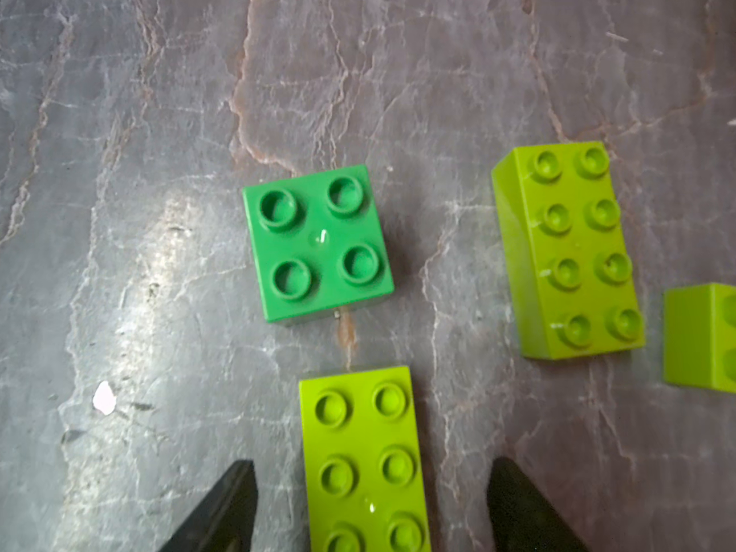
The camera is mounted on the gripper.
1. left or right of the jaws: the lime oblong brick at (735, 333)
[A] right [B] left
[A] right
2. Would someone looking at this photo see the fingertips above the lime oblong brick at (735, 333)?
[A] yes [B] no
[B] no
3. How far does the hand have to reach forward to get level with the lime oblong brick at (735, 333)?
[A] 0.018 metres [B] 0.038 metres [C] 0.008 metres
[B] 0.038 metres
